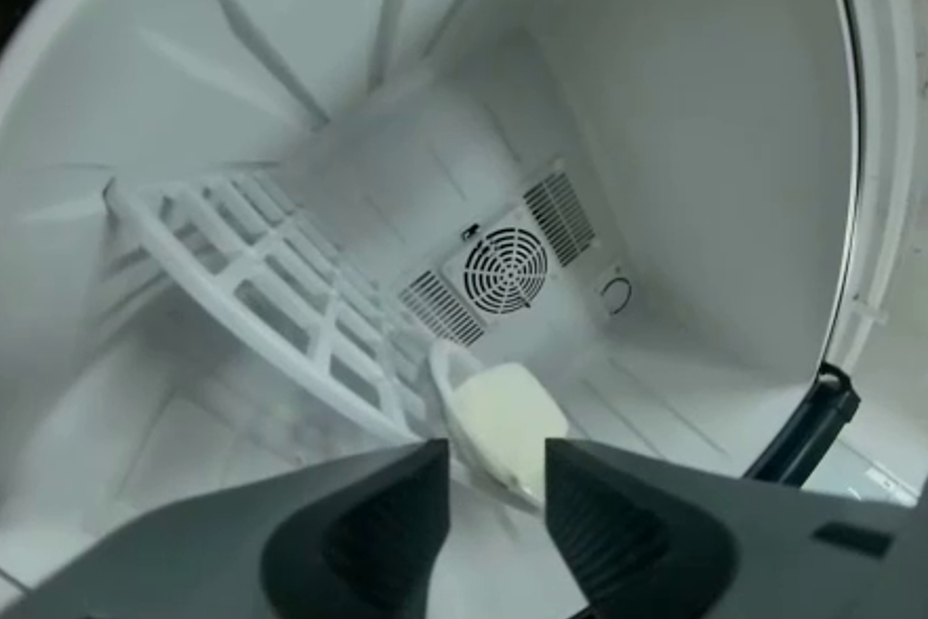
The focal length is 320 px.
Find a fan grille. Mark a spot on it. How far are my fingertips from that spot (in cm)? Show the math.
Where the fingertips would meet: at (528, 431), depth ≈ 11.0 cm
Fan grille: at (506, 266), depth ≈ 27.2 cm
Forward = object depth - fingertip depth = 27.2 - 11.0 = 16.2 cm
Right of the fingertips ≈ -0.8 cm
Down from the fingertips ≈ -7.0 cm
Distance = √(forward² + right² + down²) = √(16.2² + (-0.8)² + (-7.0)²) = 17.7 cm
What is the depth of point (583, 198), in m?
0.292
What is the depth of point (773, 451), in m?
0.213
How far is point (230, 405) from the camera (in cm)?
19.7
